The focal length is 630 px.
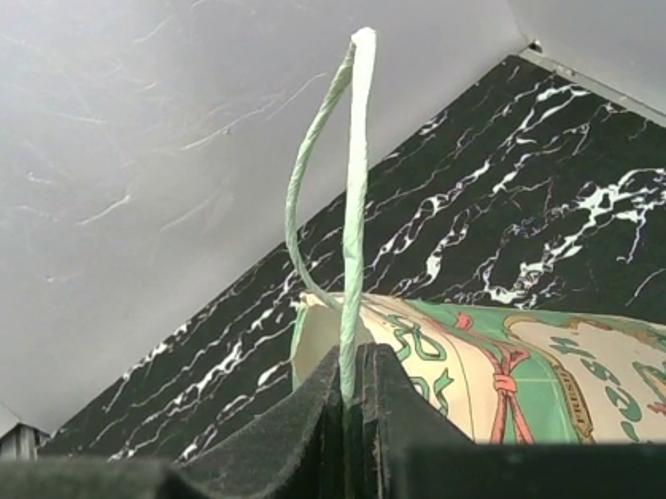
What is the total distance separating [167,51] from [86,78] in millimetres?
75

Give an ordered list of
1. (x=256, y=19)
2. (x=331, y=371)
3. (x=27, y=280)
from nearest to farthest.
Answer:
1. (x=331, y=371)
2. (x=256, y=19)
3. (x=27, y=280)

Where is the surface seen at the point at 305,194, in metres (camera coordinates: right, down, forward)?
(-0.029, -0.061, 0.718)

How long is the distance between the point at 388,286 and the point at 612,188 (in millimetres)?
217

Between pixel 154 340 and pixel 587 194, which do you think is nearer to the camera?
pixel 587 194

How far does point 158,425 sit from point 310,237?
9.81 inches

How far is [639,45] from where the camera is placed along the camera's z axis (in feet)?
1.747

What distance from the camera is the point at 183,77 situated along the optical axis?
61.2cm

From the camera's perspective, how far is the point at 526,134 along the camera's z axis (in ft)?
2.006

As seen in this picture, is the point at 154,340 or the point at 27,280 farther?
the point at 154,340

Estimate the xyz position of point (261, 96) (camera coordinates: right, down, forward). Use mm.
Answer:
(-71, -154, 649)

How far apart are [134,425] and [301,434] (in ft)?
2.042

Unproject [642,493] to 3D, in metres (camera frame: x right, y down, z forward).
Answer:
(0.016, 0.013, 0.031)

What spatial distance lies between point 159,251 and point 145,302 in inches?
2.66

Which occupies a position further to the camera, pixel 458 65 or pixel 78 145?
pixel 458 65

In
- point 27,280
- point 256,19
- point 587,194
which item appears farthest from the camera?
point 27,280

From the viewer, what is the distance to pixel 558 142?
583 millimetres

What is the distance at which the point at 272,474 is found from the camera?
0.236 ft

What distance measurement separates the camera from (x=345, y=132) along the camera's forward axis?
70.7 cm

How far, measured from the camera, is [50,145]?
0.602 metres

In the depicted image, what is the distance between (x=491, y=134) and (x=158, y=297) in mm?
408

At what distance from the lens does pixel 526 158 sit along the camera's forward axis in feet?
1.942

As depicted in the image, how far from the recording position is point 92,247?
667mm
